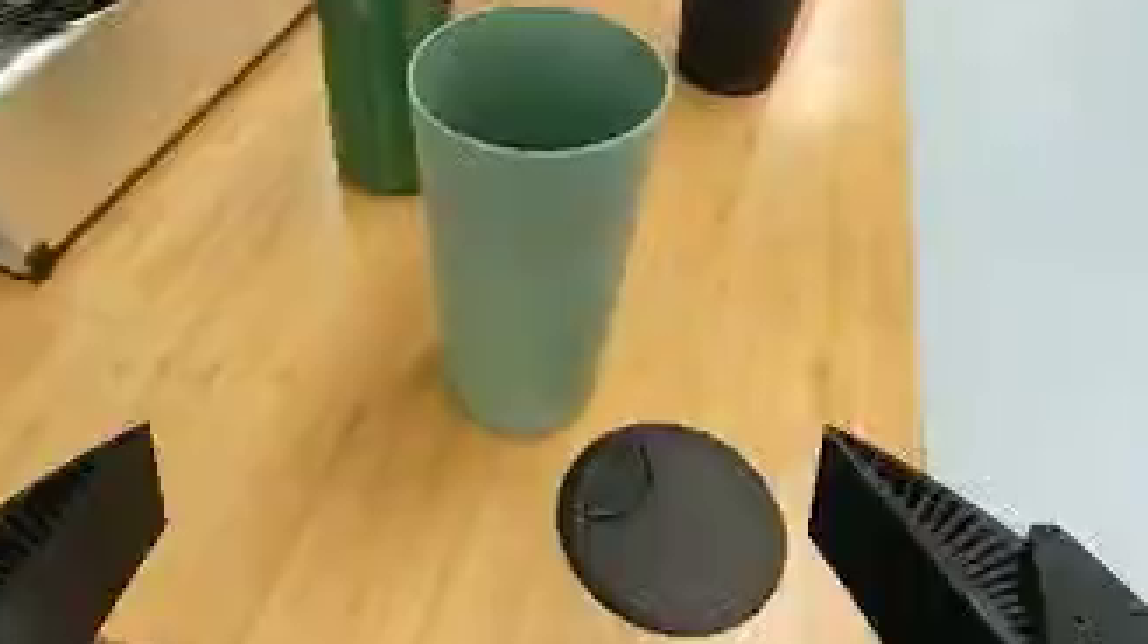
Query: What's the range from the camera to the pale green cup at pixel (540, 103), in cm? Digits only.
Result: 33.1
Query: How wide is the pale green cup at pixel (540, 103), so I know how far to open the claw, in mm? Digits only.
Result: 70
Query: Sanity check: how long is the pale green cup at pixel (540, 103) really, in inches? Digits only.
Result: 6.9
